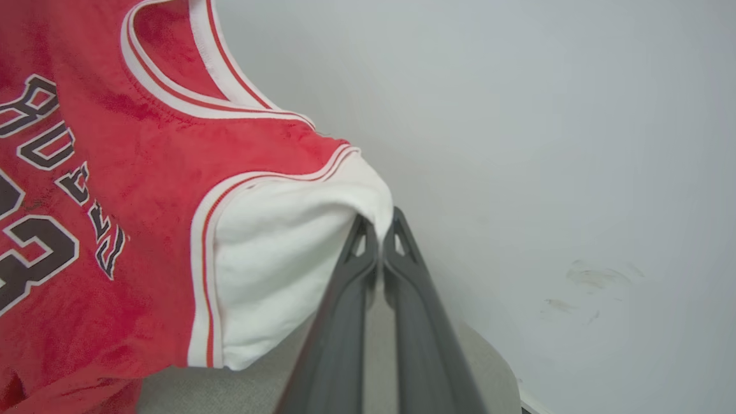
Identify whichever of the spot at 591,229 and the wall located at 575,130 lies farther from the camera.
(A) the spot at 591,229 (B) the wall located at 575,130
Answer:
A
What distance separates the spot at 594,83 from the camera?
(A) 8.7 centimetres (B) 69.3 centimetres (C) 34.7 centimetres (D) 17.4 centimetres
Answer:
C
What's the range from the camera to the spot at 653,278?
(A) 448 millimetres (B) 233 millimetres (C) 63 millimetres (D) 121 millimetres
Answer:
A
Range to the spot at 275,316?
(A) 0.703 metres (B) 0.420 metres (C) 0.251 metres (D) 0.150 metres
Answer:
D
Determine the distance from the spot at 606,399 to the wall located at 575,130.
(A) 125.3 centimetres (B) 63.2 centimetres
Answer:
B
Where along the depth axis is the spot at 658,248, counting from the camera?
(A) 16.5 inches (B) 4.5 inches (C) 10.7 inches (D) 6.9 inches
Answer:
A
